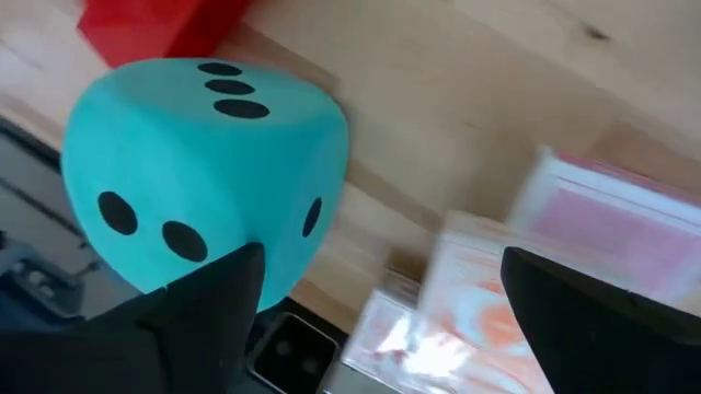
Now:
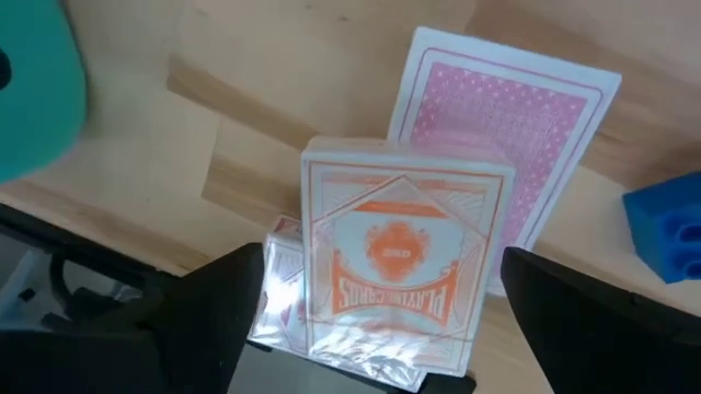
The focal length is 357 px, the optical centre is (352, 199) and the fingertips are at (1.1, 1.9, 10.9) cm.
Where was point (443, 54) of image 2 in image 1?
[567, 182]
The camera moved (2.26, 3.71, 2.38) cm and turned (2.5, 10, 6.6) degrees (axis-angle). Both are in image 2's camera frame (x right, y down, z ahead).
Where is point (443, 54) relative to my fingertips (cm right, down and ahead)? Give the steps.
Same point in image 1: (567, 182)
Lens distortion: small
Without the rotation = (567, 182) rotated by (-2.5, -10, -6.6) degrees = (487, 179)
Shift in y = 179 - 54 = 125 px
Pixels from centre = 179 - 199 = -20 px
Depth = (focal length * move down - pixels from centre * move ahead) / shift = (357 * 3.71 - (-20) * 2.38) / 125 = (1324.47 - (-47.6)) / 125 = 1372.07 / 125 = 11.0 cm
Right of the camera = (x - centre x) * depth / focal length = (443 - 352) * 11.0 / 357 = 2.8 cm
Down from the camera = (y - centre y) * depth / focal length = (54 - 199) * 11.0 / 357 = -4.5 cm
From the fingertips = (right, down, depth) - fingertips = (2.8, -4.5, 11.0) - (1.1, 1.9, 10.9) = (1.7, -6.4, 0.1) cm
Is that point where the fingertips would close? no
